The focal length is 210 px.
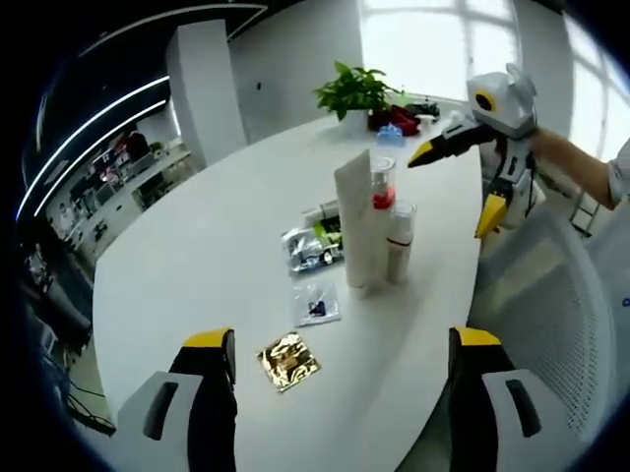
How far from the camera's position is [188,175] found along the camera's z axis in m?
2.657

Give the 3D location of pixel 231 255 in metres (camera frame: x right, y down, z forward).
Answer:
(-0.201, 0.024, 0.369)

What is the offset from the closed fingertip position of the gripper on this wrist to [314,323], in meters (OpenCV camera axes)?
(-0.025, 0.053, 0.131)

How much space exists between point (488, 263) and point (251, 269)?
1.320ft

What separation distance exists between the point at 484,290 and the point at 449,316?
0.272 ft

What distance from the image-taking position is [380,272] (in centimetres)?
28.4

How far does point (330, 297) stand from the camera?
0.929ft

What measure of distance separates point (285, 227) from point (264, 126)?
10.002 feet

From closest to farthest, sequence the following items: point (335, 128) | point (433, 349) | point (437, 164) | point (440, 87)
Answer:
point (433, 349)
point (437, 164)
point (335, 128)
point (440, 87)

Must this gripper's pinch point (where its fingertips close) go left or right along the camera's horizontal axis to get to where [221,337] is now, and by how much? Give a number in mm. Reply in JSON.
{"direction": "left", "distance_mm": 54}

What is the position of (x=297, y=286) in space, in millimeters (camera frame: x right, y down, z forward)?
(-57, 65, 303)

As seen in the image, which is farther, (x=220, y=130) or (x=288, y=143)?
(x=220, y=130)

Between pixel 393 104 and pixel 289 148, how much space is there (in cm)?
56.3

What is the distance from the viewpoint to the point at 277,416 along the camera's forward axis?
166 millimetres

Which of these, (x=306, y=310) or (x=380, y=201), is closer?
(x=380, y=201)

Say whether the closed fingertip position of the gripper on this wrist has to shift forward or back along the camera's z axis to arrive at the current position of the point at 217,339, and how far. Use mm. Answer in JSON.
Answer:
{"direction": "back", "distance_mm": 42}

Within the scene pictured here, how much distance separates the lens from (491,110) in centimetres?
14.0

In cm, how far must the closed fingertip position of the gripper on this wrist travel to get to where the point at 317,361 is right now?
13.1

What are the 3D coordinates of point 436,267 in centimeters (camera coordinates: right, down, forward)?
(15.6, 3.9, 29.6)

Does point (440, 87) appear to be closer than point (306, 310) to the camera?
No

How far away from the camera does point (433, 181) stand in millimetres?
498

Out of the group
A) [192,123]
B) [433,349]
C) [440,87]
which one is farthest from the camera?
[192,123]

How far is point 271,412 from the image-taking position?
6.69 inches

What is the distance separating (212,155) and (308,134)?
1.852 m

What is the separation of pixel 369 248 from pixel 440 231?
0.685 ft

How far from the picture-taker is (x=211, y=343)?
0.077 meters

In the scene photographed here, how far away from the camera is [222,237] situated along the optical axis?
1.359 feet
